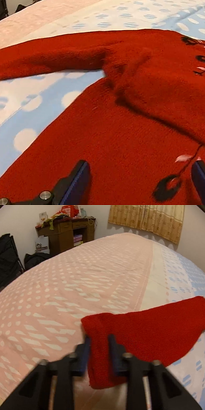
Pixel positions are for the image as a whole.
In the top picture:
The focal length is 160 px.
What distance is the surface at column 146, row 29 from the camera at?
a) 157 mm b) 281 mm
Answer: b
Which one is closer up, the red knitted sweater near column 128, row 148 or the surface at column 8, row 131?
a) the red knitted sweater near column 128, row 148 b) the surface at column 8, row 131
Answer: a
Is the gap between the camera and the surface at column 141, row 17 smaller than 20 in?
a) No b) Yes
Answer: b
